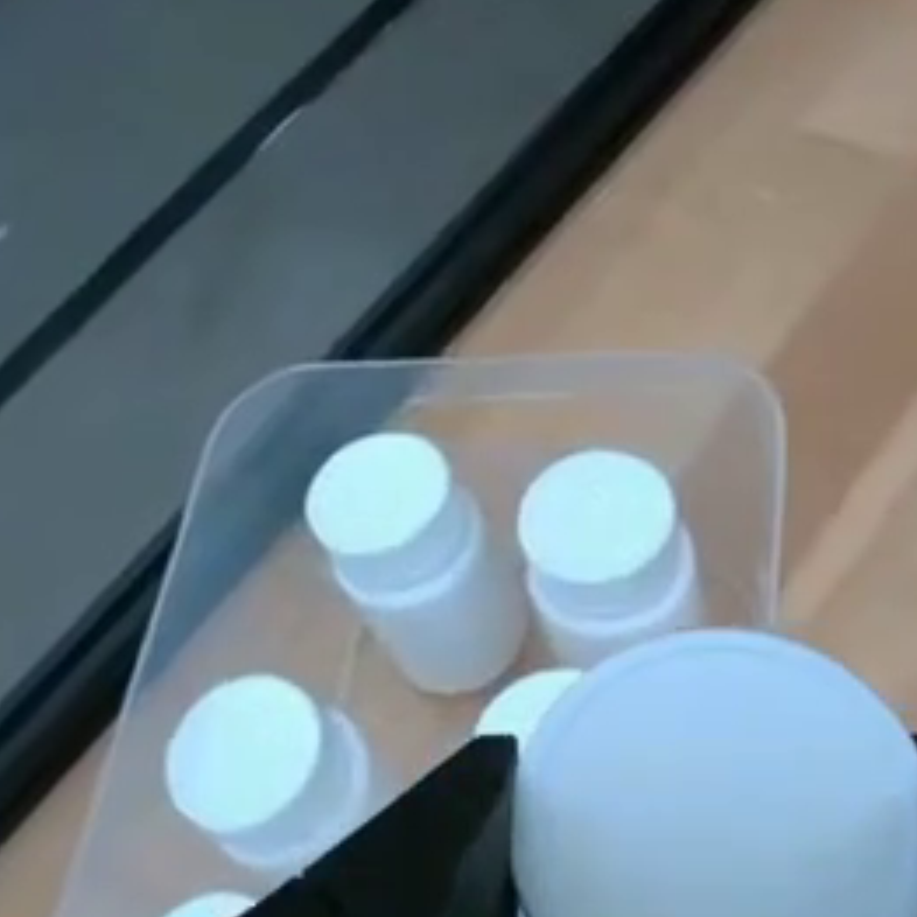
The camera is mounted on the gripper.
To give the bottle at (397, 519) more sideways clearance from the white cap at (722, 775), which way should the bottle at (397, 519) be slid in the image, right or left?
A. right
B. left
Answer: B.
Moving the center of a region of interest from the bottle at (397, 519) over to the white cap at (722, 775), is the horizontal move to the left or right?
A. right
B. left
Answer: A.
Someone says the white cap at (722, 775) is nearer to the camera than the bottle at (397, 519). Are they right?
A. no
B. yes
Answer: B.
